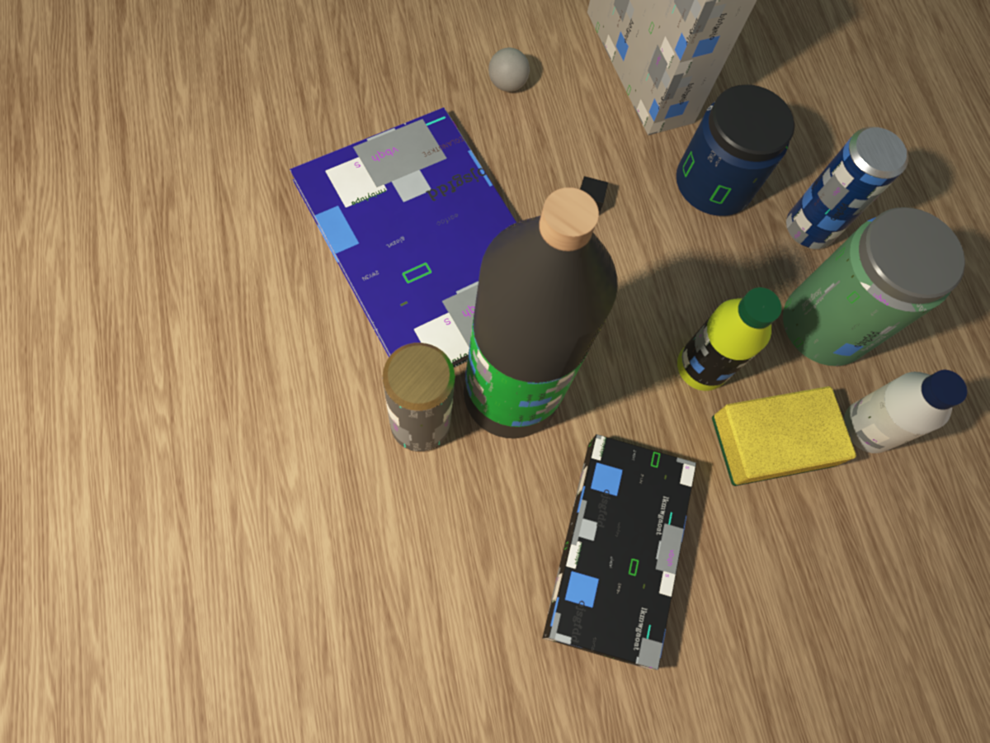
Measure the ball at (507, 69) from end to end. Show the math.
Physical size ≈ 4.1 cm
Edges: (488, 69), (529, 69)
Size in the image = 529 − 488 = 41 px
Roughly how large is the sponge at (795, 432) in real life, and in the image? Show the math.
Physical size ≈ 10.9 cm
Edges: (720, 447), (844, 423)
Size in the image = √((844 − 720)² + (447 − 423)²) = 126 px
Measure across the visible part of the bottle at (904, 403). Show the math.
Physical size ≈ 5.1 cm
Edges: (894, 380), (918, 436)
Size in the image = √((918 − 894)² + (436 − 380)²) = 61 px
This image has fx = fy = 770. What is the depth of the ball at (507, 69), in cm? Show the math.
Distance from the camera = focal length × physical size / size in the image = 770 × 4.1 / 41 = 77.0 cm
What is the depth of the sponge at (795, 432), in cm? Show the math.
Distance from the camera = focal length × physical size / size in the image = 770 × 10.9 / 126 = 66.6 cm
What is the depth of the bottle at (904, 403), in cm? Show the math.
Distance from the camera = focal length × physical size / size in the image = 770 × 5.1 / 61 = 64.4 cm
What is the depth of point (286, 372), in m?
0.693
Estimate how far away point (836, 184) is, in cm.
69.4
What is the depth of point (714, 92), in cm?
84.0
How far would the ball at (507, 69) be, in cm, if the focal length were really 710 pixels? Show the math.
Distance from the camera = focal length × physical size / size in the image = 710 × 4.1 / 41 = 71.0 cm
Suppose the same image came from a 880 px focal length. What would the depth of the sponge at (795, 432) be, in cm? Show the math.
Distance from the camera = focal length × physical size / size in the image = 880 × 10.9 / 126 = 76.1 cm
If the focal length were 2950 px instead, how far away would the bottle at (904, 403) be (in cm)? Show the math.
Distance from the camera = focal length × physical size / size in the image = 2950 × 5.1 / 61 = 246.6 cm
